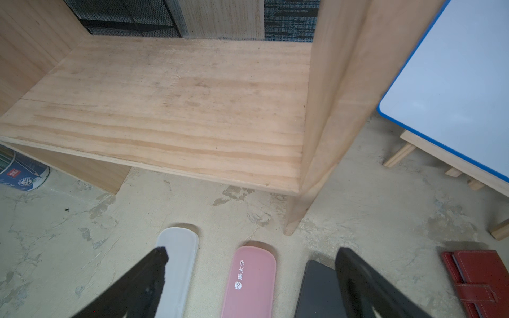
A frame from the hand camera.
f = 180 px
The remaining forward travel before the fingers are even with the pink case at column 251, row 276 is 0.13m.
